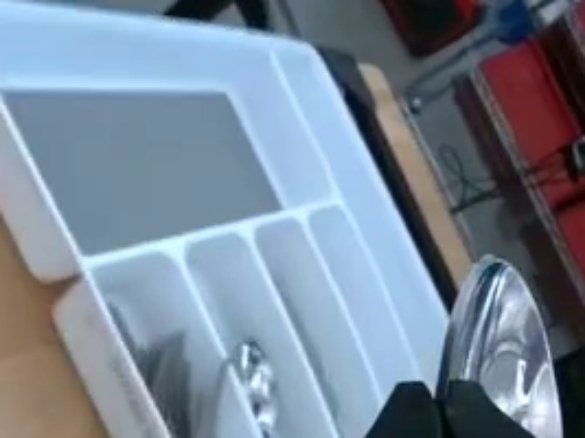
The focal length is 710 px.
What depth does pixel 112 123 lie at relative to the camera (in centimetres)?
42.2

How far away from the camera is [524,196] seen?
249.3cm

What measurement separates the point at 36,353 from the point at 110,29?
6.86 inches

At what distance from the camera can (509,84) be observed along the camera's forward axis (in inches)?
87.79

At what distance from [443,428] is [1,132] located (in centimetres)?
27.7

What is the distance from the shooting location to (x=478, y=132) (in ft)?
7.651

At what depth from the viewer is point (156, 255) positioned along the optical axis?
34.7 centimetres

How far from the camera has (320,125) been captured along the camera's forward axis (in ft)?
1.794

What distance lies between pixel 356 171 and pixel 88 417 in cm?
29.0

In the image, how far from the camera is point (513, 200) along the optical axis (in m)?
2.526

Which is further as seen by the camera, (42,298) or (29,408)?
(42,298)

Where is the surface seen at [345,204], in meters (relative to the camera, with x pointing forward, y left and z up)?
(0.540, -0.041, 0.010)

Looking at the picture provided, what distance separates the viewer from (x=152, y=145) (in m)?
0.441

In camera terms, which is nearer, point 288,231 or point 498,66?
point 288,231

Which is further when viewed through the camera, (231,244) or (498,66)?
(498,66)

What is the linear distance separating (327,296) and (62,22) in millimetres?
213

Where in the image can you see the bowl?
(505,360)

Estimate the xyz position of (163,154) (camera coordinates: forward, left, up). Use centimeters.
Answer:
(44.4, 7.6, 3.8)
